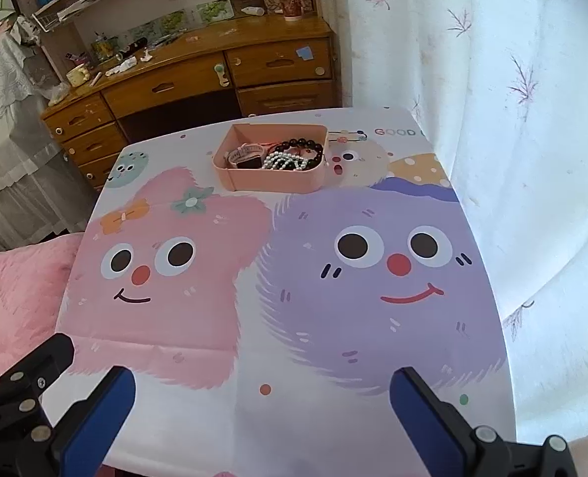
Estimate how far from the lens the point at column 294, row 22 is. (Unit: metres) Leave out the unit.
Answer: 0.92
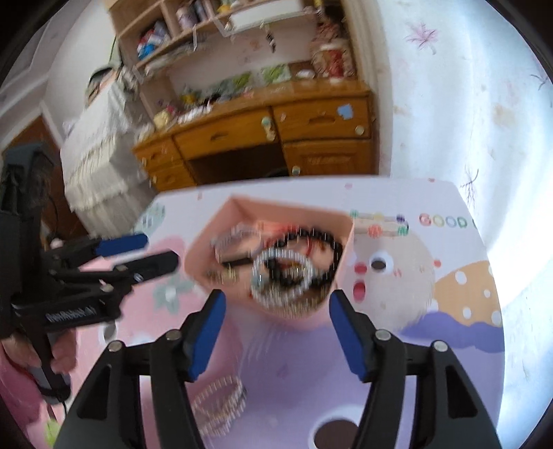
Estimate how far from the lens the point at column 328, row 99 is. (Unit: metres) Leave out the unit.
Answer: 0.56
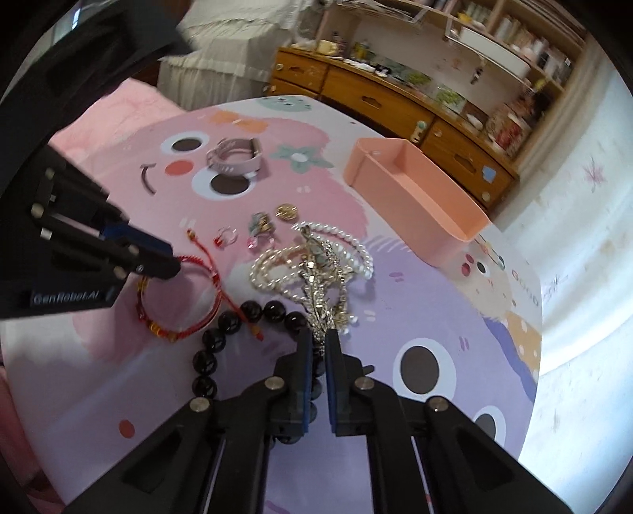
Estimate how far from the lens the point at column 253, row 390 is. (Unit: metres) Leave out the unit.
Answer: 0.07
